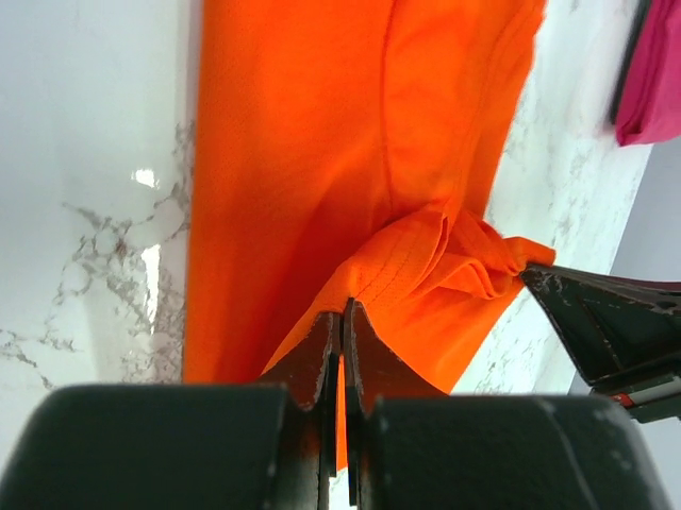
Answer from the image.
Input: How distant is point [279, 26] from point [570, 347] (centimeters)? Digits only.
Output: 24.5
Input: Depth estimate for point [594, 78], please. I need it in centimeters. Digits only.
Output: 38.1
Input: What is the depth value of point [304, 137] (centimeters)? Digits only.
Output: 18.0
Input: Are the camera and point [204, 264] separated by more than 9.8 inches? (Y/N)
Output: N.
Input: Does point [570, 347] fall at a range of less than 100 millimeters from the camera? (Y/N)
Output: N.
